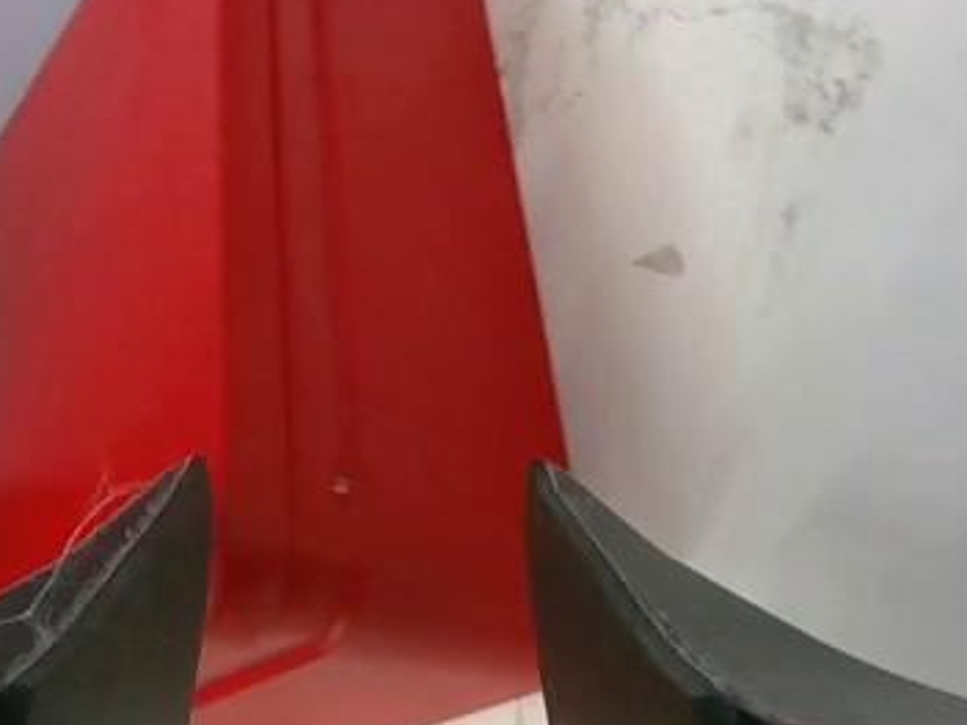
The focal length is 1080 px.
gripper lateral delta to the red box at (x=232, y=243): left by 22 millimetres
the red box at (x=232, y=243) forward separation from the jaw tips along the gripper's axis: 50 millimetres
